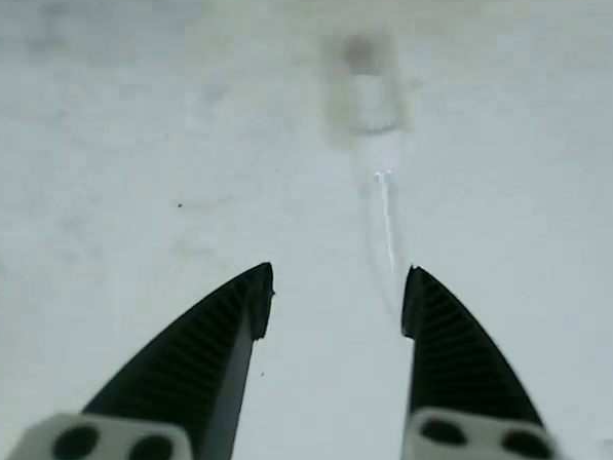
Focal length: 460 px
farther from camera: the spot at (439, 383) or the spot at (205, 185)? Answer: The spot at (205, 185), I'd say.
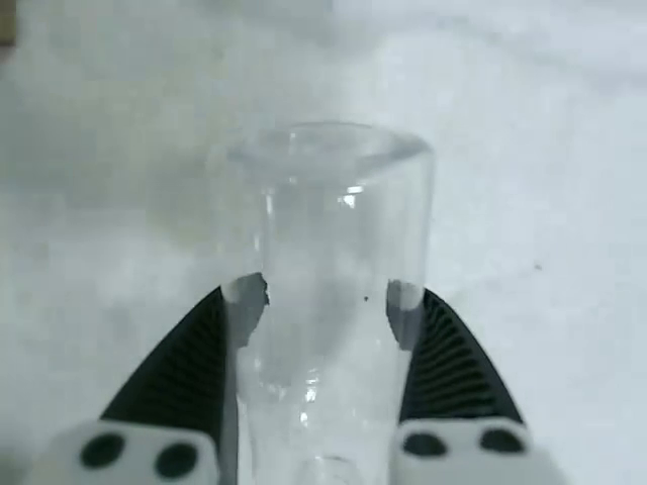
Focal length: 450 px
farther from camera: the spot at (14, 192) or the spot at (187, 408)? Answer: The spot at (14, 192), I'd say.
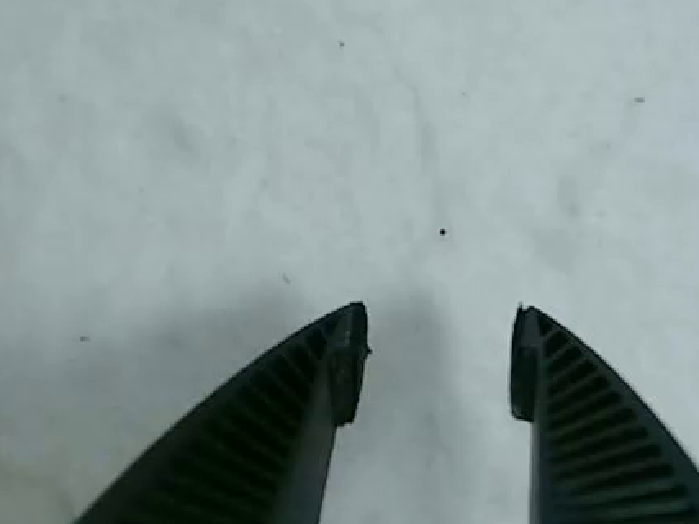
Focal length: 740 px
farther from camera: the spot at (233, 120) or the spot at (596, 480)? Answer: The spot at (233, 120), I'd say.
